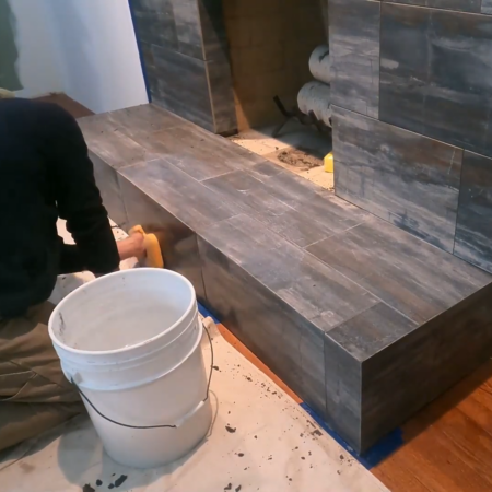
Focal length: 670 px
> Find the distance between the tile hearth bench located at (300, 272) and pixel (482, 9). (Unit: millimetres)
Around 712 millimetres, point to point.
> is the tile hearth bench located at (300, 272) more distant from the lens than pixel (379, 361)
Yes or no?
Yes
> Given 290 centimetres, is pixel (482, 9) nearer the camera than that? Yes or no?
Yes
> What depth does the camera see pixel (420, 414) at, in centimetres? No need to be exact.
The depth is 159 centimetres.
